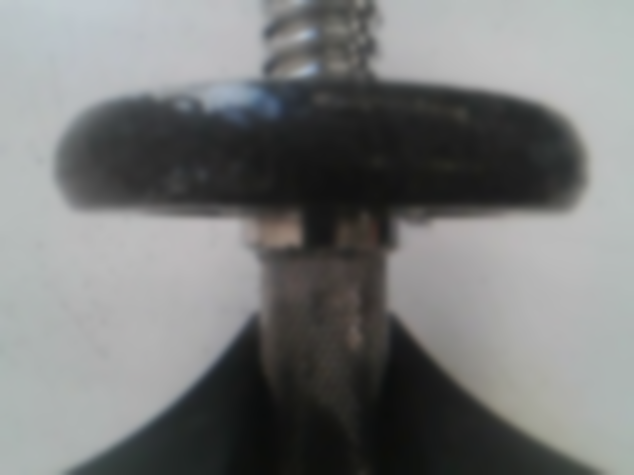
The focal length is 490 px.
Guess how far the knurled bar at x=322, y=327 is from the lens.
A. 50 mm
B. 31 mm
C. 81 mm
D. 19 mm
C.
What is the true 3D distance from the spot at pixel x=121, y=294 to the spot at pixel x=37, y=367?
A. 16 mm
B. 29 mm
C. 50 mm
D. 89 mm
B.
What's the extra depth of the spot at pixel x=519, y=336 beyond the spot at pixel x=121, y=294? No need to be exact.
23 mm.
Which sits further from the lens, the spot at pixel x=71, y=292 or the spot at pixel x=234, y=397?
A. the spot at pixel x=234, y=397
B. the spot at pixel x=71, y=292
B.
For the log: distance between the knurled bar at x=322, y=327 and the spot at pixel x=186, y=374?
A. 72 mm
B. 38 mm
A.
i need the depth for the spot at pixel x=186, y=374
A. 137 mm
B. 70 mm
A.
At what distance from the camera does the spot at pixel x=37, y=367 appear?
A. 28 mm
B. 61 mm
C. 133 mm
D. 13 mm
C.
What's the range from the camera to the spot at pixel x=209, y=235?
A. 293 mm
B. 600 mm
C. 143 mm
C.
